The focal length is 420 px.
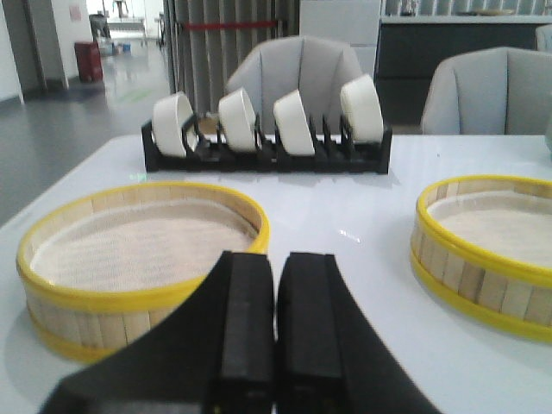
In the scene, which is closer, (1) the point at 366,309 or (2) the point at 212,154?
(1) the point at 366,309

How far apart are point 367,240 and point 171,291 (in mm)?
267

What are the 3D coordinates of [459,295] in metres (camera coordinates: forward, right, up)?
(0.380, 0.163, -0.096)

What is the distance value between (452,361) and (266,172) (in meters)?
0.434

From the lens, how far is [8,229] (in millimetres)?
525

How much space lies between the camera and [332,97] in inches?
59.46

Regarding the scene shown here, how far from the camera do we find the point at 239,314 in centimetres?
8.7

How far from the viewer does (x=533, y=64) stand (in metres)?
1.043

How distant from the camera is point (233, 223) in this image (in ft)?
1.558

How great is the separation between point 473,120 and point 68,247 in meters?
0.952

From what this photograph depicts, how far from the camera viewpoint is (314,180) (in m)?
0.679

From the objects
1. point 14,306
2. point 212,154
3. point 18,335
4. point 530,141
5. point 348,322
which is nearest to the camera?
point 348,322

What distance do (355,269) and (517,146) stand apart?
0.590 m

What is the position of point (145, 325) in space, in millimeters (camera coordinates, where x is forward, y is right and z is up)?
(321, -99, -104)

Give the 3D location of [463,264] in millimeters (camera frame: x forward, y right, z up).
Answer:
(370, 163, -67)

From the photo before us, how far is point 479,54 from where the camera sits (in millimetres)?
1089

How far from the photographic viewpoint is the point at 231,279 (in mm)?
99

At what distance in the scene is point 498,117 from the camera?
1057 mm

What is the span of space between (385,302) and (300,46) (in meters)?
1.337

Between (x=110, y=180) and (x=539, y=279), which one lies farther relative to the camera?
(x=110, y=180)

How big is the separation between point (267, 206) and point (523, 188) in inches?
12.56

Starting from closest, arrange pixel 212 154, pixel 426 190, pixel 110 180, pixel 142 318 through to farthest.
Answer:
pixel 142 318 → pixel 426 190 → pixel 110 180 → pixel 212 154
